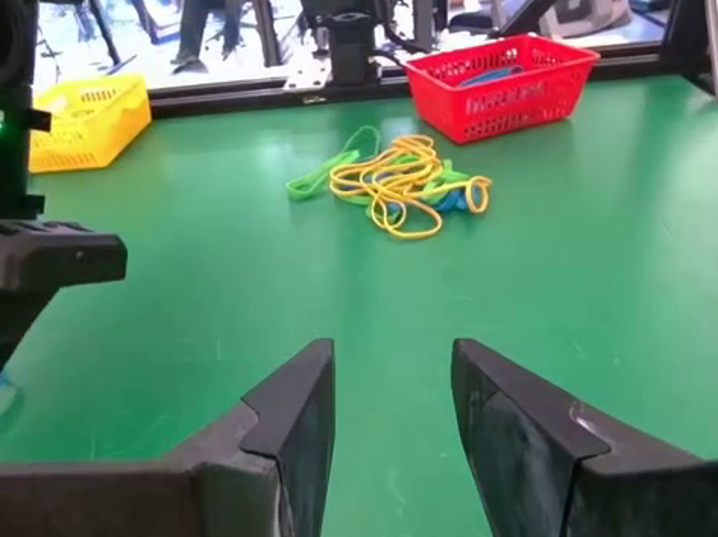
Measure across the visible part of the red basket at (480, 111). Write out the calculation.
Real size ≈ 16.1 cm
Opposite edges: (415, 106), (590, 67)
Size in pixels = √((590 − 415)² + (106 − 67)²) = 179 px
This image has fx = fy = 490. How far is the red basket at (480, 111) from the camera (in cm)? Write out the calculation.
Distance from the camera = focal length × real size / size in pixels = 490 × 16.1 / 179 = 44.1 cm
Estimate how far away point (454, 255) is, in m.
0.33
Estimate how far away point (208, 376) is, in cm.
26.8
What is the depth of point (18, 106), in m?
0.23
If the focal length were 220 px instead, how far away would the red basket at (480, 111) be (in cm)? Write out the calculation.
Distance from the camera = focal length × real size / size in pixels = 220 × 16.1 / 179 = 19.8 cm
